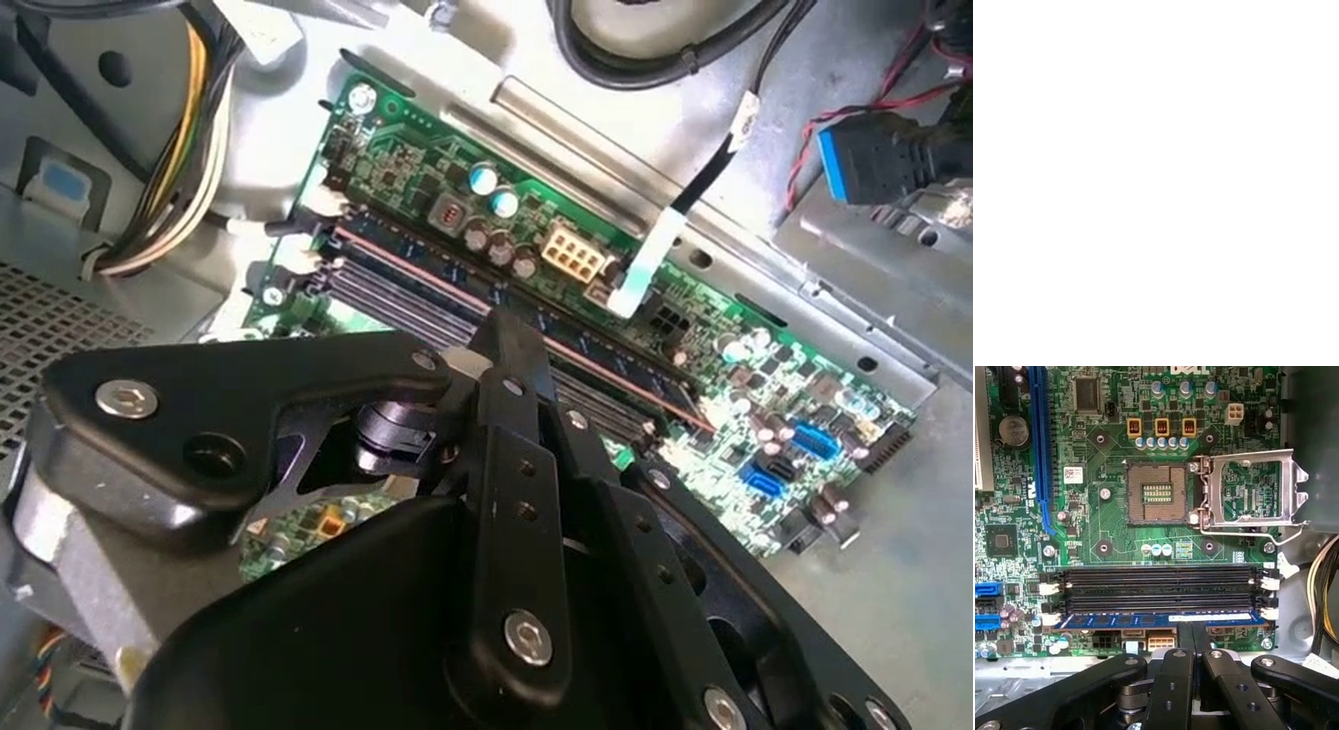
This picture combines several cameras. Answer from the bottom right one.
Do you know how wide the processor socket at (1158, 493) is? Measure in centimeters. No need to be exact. Approximately 4 cm.
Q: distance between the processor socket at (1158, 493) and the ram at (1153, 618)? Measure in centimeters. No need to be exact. About 9 cm, straight-line.
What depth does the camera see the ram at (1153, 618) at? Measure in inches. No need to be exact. I'd estimate 8 in.
